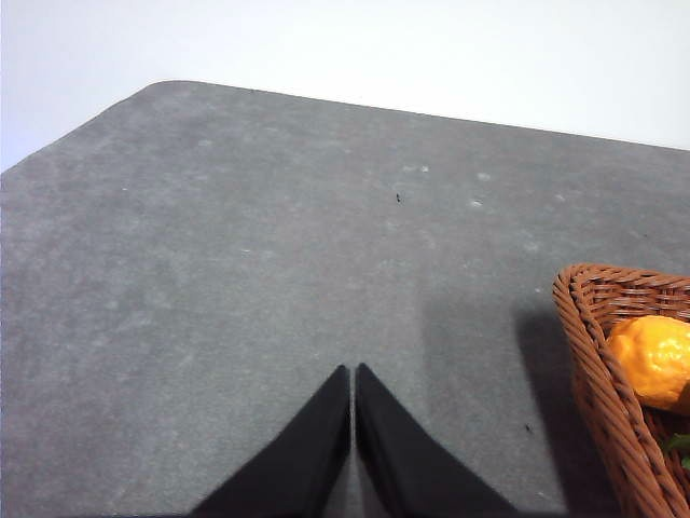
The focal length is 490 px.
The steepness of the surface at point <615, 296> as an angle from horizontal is 70 deg.
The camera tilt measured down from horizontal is 34 deg.
